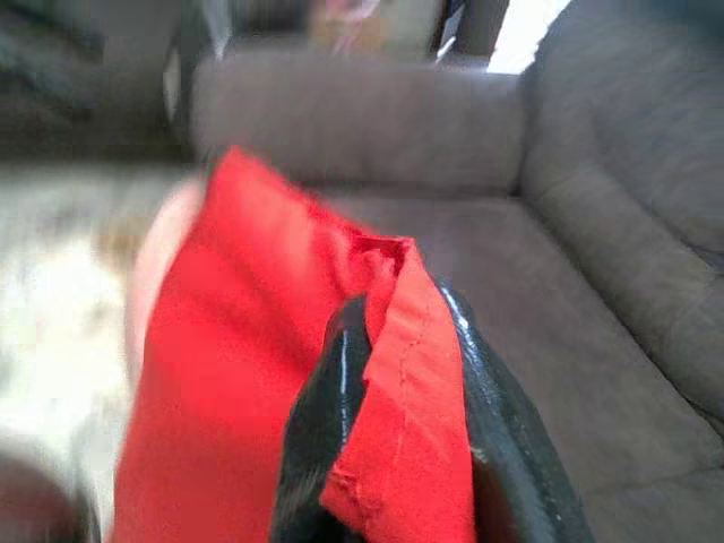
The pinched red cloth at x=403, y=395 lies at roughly 2.3 inches from the camera.
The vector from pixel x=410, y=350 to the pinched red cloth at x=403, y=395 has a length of 0.3 inches.
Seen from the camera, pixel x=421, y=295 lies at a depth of 2.9 inches.
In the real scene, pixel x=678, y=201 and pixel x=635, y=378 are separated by 8.6 inches, point to point.
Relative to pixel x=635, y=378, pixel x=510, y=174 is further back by 10.2 inches.
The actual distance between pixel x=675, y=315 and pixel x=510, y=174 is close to 13.7 inches.
